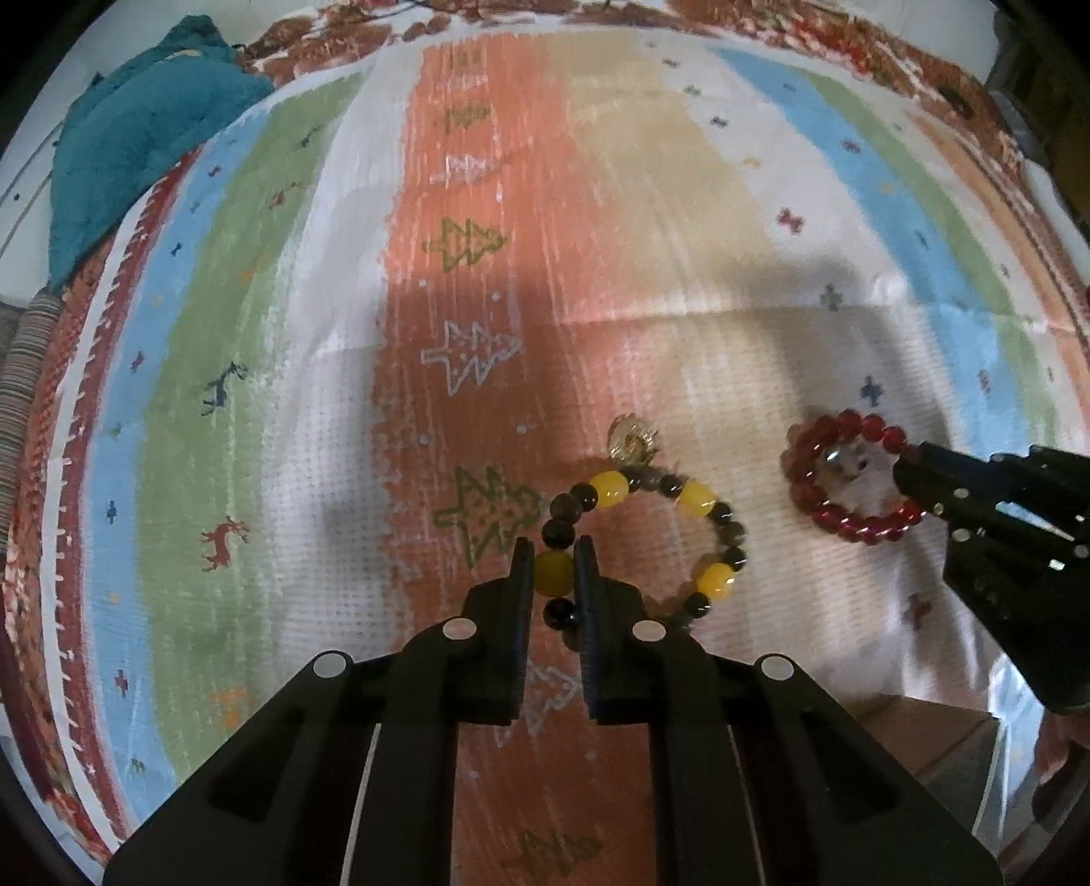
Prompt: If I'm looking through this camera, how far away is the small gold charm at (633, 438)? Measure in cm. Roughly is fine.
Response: 16 cm

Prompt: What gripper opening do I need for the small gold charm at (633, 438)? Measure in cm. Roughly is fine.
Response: 2 cm

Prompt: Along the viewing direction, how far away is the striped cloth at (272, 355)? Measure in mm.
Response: 174 mm

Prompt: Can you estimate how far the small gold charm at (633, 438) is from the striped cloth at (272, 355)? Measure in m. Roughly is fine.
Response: 0.18 m

